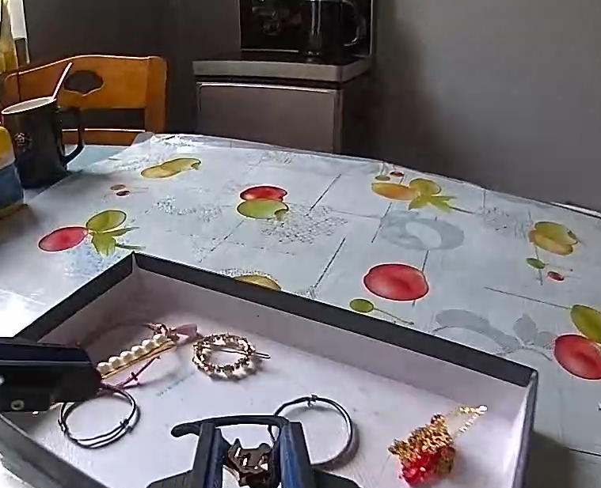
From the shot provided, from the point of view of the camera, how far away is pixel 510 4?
3.791 ft

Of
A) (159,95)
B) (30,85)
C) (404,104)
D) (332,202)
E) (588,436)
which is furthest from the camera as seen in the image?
(404,104)

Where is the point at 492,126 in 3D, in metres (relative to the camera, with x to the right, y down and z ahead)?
(0.561, -0.358, 1.328)

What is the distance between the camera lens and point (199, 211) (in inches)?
20.30

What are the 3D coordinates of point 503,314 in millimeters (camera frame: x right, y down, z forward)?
(164, 51, 367)

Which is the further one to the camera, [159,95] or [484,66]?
[484,66]

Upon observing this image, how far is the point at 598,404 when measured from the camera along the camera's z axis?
27.7cm

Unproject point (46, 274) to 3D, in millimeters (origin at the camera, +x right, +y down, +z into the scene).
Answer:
(-230, 22, 401)

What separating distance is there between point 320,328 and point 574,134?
127.8cm

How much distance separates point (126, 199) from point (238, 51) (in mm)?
1061

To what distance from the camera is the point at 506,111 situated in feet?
4.238

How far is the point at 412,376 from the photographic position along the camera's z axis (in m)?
0.287

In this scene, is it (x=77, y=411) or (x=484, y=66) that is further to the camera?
(x=484, y=66)

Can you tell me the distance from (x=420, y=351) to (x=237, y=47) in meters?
1.432

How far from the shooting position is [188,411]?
0.264m

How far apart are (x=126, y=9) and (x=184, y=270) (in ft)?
4.308

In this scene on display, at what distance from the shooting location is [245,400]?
0.901ft

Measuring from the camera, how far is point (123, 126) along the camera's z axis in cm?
86.6

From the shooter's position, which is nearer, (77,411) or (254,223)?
(77,411)

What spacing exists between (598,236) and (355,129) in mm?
862

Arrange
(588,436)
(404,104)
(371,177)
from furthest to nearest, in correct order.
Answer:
(404,104) → (371,177) → (588,436)

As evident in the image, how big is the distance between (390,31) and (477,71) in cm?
26.9

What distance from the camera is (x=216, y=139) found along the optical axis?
722 mm
